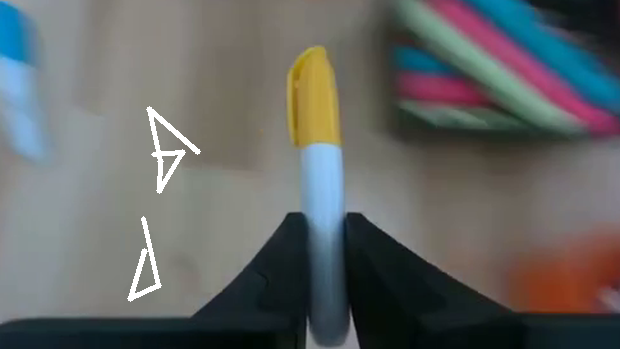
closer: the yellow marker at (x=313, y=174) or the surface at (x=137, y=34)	the yellow marker at (x=313, y=174)
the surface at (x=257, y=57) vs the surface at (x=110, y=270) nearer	the surface at (x=110, y=270)
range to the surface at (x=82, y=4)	9 inches
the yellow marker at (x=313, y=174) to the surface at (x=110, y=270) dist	5 inches
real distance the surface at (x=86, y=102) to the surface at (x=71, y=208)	2 inches
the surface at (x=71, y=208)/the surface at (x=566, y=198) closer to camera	the surface at (x=71, y=208)
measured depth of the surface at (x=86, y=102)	8 inches
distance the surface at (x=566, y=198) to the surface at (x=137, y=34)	11 inches
